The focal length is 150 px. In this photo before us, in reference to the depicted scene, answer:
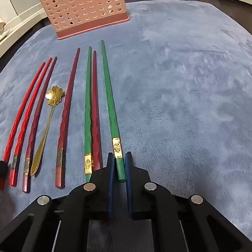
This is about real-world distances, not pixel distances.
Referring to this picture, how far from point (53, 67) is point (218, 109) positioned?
0.849ft

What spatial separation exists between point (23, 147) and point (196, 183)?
191 mm

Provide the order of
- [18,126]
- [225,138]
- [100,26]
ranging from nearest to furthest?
[225,138]
[18,126]
[100,26]

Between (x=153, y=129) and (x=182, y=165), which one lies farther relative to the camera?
(x=153, y=129)

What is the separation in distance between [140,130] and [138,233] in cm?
9.0

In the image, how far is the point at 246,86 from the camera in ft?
0.460

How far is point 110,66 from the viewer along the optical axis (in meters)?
0.198

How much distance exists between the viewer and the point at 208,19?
25.0 centimetres

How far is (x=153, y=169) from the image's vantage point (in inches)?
4.68

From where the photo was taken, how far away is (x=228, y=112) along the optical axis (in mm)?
129

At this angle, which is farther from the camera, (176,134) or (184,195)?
(176,134)

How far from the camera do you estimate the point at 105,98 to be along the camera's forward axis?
168mm

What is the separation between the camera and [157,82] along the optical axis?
166 millimetres

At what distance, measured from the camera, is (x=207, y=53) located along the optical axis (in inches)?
7.14

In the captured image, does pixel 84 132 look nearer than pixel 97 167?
No

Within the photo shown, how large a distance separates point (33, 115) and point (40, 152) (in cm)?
6.7

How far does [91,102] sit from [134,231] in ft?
0.451

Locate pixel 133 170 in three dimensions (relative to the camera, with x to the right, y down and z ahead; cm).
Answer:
(0.5, 2.9, 9.3)

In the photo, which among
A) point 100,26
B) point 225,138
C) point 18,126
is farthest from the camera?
point 100,26

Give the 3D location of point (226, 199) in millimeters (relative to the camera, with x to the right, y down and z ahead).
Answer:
(82, 61, 91)

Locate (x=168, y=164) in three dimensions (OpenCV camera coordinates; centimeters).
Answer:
(3.5, 3.2, 11.9)

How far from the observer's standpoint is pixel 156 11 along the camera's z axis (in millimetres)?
298

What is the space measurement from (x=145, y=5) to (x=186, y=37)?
0.808ft
